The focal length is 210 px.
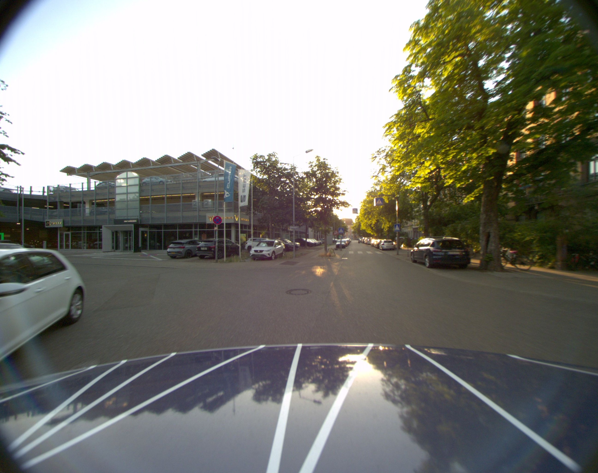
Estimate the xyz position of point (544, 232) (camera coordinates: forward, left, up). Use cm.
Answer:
(1051, -1223, 31)

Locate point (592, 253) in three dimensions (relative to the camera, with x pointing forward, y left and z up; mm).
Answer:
(9570, -13300, -682)

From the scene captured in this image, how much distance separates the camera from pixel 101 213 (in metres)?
26.3

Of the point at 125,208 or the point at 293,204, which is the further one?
the point at 125,208

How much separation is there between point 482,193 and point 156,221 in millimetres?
29473

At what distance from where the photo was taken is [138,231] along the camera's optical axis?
2404cm

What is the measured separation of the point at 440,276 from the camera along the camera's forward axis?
9700 millimetres

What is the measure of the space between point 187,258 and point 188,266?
4.22 m

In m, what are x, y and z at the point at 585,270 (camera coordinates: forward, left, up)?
(9.39, -12.74, -1.42)

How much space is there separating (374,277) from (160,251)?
24.9 meters

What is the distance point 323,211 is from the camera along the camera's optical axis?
1796 centimetres

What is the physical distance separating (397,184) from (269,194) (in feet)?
39.2

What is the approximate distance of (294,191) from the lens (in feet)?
60.5

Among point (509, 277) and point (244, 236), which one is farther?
point (244, 236)

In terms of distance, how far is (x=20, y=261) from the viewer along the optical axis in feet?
10.2

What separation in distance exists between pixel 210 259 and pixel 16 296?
14.8m

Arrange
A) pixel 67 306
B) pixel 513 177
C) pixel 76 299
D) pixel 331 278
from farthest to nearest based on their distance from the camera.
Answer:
pixel 513 177, pixel 331 278, pixel 76 299, pixel 67 306

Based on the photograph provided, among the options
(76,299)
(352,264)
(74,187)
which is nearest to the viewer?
(76,299)

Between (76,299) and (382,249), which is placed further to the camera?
(382,249)

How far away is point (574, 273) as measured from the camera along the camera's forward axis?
30.8 ft

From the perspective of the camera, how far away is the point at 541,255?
1049 cm

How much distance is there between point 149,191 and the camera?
24691 millimetres

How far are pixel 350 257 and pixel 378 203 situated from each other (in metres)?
6.83
